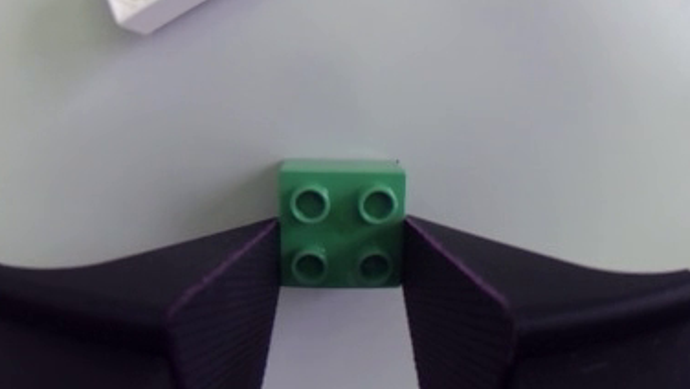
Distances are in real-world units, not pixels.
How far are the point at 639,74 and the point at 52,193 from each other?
0.209 meters

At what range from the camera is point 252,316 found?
8.4cm

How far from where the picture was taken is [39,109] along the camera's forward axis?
0.360ft

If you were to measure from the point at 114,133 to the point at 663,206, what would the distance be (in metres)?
0.199

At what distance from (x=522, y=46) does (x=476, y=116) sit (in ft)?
0.088

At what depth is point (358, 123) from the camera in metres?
0.117

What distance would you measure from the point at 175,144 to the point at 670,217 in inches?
7.29

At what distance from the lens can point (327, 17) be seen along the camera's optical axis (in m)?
0.109

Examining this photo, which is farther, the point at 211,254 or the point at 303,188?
the point at 303,188

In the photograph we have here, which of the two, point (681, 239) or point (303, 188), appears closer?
point (303, 188)

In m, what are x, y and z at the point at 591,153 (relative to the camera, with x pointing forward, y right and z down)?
(0.124, 0.084, -0.010)

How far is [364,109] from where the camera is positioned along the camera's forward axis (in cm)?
11.6

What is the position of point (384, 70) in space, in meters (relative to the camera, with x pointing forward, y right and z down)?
(0.114, 0.011, -0.035)

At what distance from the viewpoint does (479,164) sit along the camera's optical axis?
0.399 ft

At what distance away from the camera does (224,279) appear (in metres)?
0.066

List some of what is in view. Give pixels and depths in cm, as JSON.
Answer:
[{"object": "small green brick", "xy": [342, 219], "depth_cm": 10.2}]

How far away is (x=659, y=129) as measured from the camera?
124 mm
